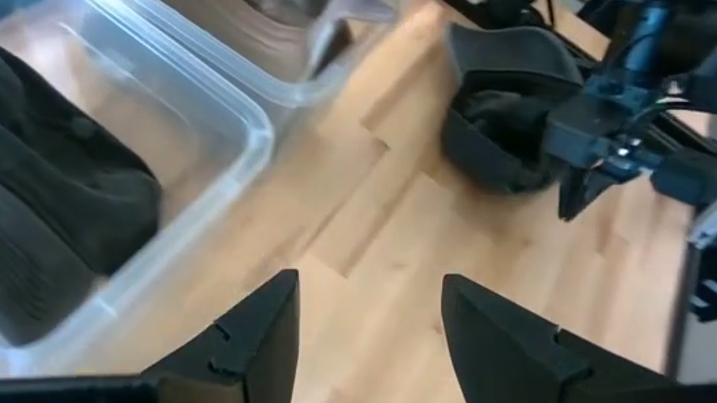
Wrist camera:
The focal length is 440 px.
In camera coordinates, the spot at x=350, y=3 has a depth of 29.4 cm.
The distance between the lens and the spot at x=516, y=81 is 51.6 cm.
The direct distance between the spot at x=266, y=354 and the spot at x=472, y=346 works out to 4.3 cm.
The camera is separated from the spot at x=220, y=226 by 37.9 cm.
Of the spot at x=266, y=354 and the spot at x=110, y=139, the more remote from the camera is the spot at x=110, y=139.
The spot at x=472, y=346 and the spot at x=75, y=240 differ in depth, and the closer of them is the spot at x=472, y=346.
